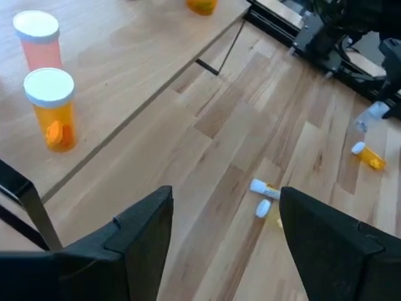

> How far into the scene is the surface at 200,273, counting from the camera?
33.2 cm
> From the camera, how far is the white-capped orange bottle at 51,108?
15.9 cm
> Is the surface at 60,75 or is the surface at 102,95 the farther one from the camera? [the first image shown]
the surface at 102,95
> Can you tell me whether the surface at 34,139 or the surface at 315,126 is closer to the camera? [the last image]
the surface at 34,139
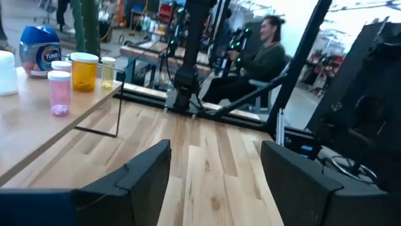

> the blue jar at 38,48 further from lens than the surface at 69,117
yes
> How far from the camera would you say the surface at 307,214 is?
6.9 cm
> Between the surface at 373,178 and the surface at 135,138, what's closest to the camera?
the surface at 135,138
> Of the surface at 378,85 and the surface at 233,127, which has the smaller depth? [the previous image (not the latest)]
the surface at 233,127
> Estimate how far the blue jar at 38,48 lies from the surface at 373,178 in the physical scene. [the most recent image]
301.1 cm
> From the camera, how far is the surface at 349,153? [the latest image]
248.9 cm
